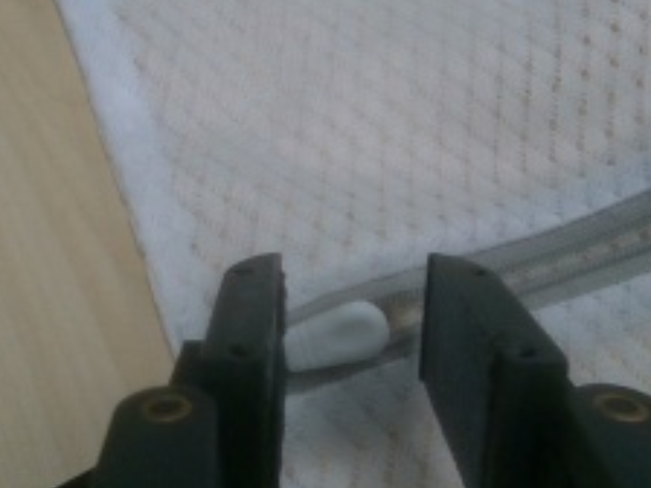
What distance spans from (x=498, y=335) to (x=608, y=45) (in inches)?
4.15

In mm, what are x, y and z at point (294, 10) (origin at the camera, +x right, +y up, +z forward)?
(-8, 57, 155)

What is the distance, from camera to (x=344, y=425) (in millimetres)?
118

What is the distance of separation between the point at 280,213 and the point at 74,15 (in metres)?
0.074

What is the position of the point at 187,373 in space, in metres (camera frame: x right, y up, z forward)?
(-0.017, -0.016, 0.075)

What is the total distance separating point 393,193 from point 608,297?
0.050m

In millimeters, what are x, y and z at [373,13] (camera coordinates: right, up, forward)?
(11, 56, 156)

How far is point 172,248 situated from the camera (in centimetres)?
13.8

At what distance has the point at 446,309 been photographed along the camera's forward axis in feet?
0.303

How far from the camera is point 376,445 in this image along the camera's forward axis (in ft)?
0.411

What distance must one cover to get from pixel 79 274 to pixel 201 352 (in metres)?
0.071

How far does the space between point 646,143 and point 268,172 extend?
0.086 meters

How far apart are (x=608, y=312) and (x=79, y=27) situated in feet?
0.446

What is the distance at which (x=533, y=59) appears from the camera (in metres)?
0.153

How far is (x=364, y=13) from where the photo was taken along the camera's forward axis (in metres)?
0.156

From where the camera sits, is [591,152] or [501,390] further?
[591,152]

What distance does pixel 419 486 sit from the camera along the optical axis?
12.2 cm

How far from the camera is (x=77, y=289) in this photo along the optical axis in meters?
0.135

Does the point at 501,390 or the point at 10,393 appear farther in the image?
the point at 10,393

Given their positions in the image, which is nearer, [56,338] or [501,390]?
[501,390]

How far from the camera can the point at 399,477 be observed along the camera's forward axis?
0.402 ft
